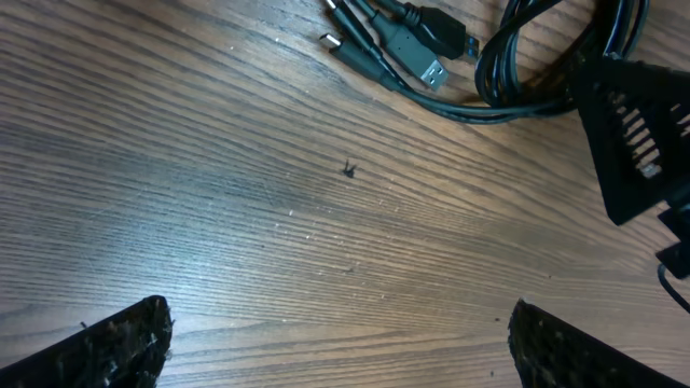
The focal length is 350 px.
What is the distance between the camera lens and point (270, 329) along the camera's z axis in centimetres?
22.7

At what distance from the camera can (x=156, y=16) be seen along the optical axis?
0.14m

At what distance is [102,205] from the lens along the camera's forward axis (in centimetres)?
16.1

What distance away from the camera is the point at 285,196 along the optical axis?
18.7 cm

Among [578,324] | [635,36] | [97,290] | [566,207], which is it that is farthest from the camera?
[578,324]

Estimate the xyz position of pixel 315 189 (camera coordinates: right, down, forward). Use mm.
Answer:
(-17, -3, 191)

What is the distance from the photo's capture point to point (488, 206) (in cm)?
23.7

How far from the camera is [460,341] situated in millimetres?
300

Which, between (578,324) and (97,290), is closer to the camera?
(97,290)

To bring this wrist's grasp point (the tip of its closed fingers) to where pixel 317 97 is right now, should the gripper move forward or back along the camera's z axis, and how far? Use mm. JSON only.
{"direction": "forward", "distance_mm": 74}

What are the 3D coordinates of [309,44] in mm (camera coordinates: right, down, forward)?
(-16, -67, 157)

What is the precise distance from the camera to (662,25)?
8.38 inches

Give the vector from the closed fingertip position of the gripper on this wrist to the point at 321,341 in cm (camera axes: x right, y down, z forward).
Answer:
(-1.6, 7.0, 15.1)

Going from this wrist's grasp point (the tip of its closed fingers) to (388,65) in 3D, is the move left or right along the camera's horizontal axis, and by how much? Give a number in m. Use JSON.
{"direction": "right", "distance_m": 0.022}

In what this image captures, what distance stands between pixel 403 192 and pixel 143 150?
137 mm

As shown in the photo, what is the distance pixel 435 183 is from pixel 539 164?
3.12 inches

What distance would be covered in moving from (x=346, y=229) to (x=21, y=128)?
15.5 centimetres

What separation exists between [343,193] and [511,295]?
190 millimetres

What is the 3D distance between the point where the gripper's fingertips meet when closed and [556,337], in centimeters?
5.1

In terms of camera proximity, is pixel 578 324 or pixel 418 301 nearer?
pixel 418 301

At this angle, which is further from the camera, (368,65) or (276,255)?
(276,255)

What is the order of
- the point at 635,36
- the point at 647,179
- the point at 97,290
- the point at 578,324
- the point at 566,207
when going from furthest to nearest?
the point at 578,324, the point at 566,207, the point at 635,36, the point at 97,290, the point at 647,179

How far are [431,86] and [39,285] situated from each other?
21.7 cm

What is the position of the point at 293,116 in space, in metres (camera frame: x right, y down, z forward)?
(-0.025, -0.038, 0.170)

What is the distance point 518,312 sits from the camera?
9.4 centimetres

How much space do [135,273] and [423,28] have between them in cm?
18.7

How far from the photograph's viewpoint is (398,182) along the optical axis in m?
0.21
